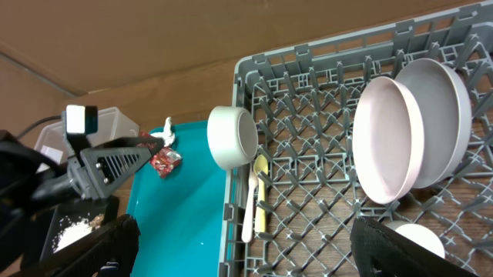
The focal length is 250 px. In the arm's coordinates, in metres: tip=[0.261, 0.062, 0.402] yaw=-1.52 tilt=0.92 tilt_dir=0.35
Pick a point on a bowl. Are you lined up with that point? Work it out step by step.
Bowl: at (432, 81)
Going straight down, the gripper lands at: (326, 248)
Offset right in the image ≈ 0.176 m
Offset up in the image ≈ 0.205 m
Image right, in the arm's axes = (cos(yaw), sin(yaw)) = (cos(-1.52), sin(-1.52)) = (0.051, -0.999)
Image up, in the arm's axes = (-sin(yaw), cos(yaw)) = (0.999, 0.051)
Move = offset right × image right + offset up × image up = 0.176 × (0.051, -0.999) + 0.205 × (0.999, 0.051) = (0.214, -0.165) m
Goal = tip + move = (0.261, 0.062) + (0.214, -0.165) = (0.475, -0.103) m
Distance to move = √(0.214² + (-0.165)²) = 0.270 m
Lined up (within 0.02 m)? 0.270 ≥ 0.02, so no
